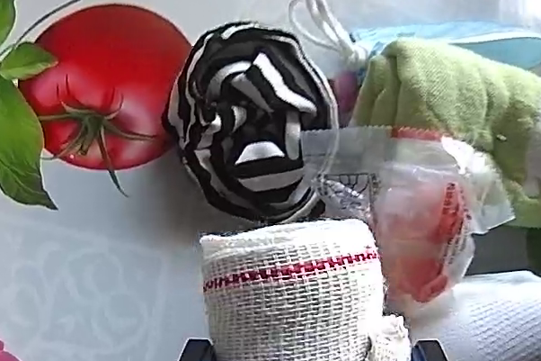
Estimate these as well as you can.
Is the 3.8 centimeters opening of the gripper too small for the rolled striped ball at 249,125? Yes or no?
yes

To get to the rolled striped ball at 249,125 in this view, which way must the white sock at 501,341 slide, left or right?
left

I need the image direction: is the rolled striped ball at 249,125 up or down from the white sock at 501,341 in this shot?
up

